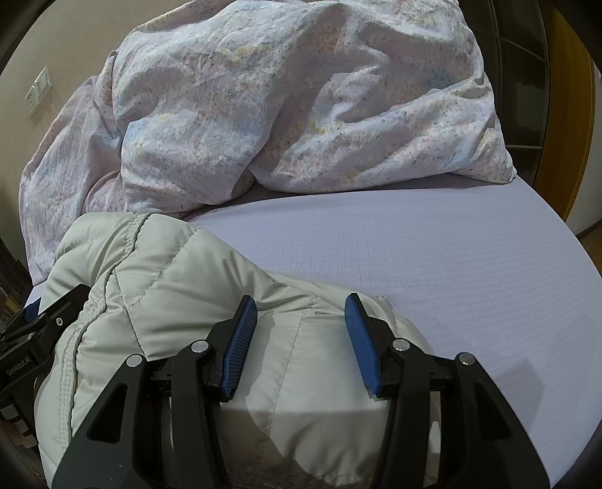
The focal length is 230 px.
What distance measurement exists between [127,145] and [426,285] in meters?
0.411

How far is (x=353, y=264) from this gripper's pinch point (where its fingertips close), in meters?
0.078

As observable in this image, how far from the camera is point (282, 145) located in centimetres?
25.0

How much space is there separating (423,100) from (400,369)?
11.00 inches

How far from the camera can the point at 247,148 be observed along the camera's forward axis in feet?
0.791

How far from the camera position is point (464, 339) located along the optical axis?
12.1 centimetres

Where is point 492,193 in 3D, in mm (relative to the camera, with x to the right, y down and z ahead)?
(250, -66, 218)

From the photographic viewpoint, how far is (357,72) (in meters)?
0.195

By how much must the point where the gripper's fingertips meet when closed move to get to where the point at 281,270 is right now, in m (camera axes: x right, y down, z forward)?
(-0.017, -0.013, 0.073)

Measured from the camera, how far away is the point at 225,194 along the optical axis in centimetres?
28.1

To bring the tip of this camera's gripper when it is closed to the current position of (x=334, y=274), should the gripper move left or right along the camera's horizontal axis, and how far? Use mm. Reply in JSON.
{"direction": "right", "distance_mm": 27}

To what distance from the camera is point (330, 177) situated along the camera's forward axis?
0.828 feet

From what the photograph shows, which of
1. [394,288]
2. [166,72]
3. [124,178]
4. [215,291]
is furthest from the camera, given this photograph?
[124,178]

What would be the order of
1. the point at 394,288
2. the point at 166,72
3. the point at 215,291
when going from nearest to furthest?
the point at 215,291 → the point at 394,288 → the point at 166,72

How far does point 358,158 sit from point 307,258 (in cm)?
12.2

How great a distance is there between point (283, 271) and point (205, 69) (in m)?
0.240

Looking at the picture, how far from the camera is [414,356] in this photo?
66mm

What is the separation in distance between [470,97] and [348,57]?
0.182 m

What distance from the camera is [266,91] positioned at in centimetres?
20.1

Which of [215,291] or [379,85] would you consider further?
[379,85]

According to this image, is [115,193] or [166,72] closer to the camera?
[166,72]

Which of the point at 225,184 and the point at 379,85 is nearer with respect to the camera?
the point at 379,85

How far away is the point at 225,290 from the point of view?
0.402ft

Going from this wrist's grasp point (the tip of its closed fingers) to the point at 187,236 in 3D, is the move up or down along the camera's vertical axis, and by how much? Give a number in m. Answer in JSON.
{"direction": "up", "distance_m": 0.041}

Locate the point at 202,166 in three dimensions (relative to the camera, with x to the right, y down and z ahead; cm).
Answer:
(-11.7, -9.4, 24.9)

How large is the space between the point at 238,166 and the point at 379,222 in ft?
0.552

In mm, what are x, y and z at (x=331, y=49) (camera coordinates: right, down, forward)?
(34, -210, 183)
